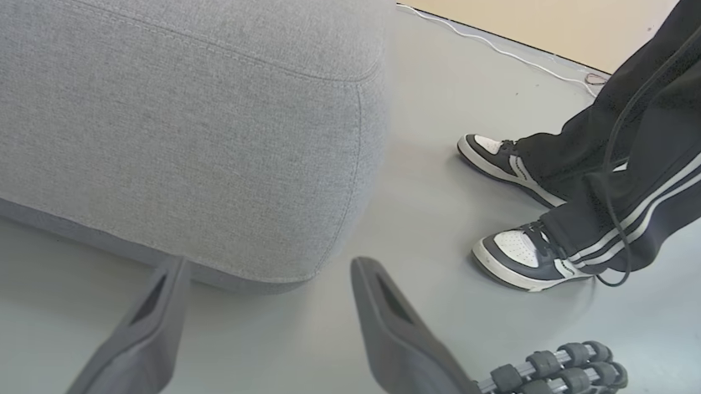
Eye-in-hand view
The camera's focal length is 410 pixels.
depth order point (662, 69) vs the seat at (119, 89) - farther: Point (662, 69).
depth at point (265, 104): 307 millimeters.
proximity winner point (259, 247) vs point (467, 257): Point (259, 247).
